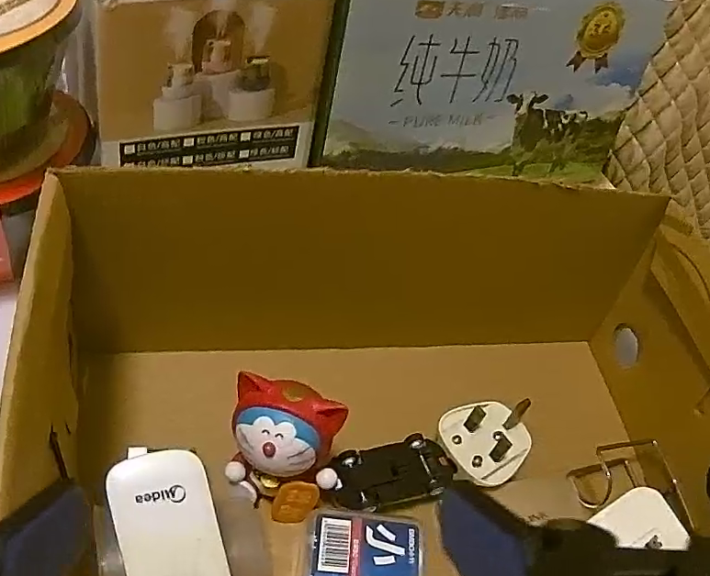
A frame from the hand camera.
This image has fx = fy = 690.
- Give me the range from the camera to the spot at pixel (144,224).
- Around 307 mm.
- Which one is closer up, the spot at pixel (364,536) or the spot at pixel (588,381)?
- The nearer one is the spot at pixel (364,536).
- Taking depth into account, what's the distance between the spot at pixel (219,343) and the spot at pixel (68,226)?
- Somewhere around 126 mm.
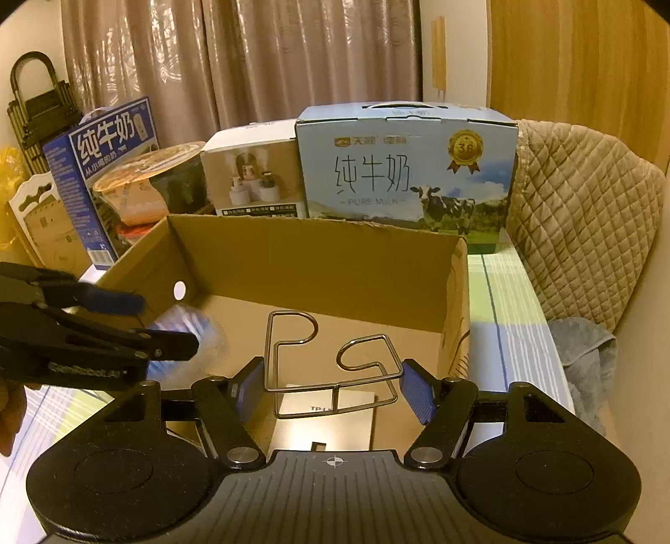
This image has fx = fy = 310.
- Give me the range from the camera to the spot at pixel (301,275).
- Around 335 mm.
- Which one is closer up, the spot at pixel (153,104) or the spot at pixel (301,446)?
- The nearer one is the spot at pixel (301,446).
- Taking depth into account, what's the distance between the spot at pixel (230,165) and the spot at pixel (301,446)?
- Somewhere around 333 mm.
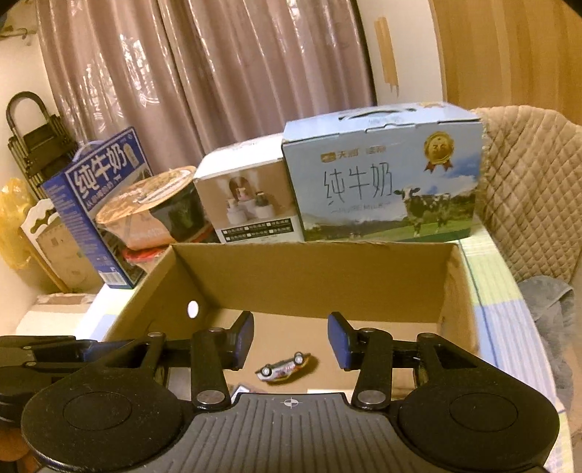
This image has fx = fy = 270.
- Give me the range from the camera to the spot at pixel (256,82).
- Around 1153 mm.
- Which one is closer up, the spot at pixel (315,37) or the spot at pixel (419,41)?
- The nearer one is the spot at pixel (419,41).
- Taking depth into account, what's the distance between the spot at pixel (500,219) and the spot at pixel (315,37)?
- Somewhere around 1045 mm.
